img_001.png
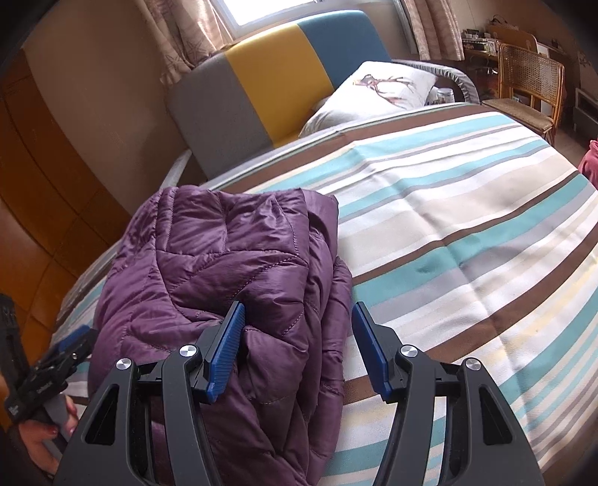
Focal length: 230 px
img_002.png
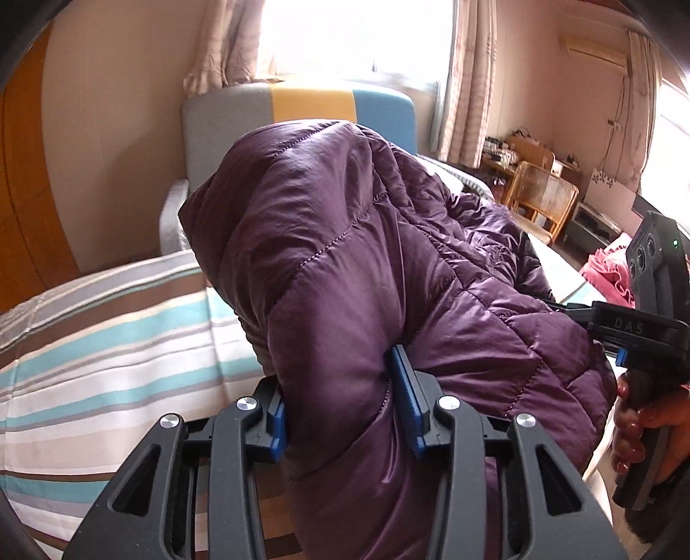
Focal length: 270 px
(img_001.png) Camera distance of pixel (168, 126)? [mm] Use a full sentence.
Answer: Pixel (168, 126) appears at a camera distance of 1126 mm.
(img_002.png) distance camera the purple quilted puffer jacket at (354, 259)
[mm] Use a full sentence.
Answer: From the lens, the purple quilted puffer jacket at (354, 259) is about 107 mm away.
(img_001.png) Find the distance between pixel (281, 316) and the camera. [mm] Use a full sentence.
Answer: Pixel (281, 316) is at a depth of 122 mm.
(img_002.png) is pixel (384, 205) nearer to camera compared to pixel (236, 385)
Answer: Yes
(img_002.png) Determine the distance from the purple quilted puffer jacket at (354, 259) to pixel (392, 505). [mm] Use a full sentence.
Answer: The segment joining the purple quilted puffer jacket at (354, 259) and pixel (392, 505) has a length of 104 mm.
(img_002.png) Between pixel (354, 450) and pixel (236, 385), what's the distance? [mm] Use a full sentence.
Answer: A string stretched from pixel (354, 450) to pixel (236, 385) would measure 188 mm.
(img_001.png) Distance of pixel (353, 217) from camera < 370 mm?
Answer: Yes
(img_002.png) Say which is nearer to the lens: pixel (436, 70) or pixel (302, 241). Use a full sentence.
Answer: Of pixel (436, 70) and pixel (302, 241), the one in front from the camera's view is pixel (302, 241).
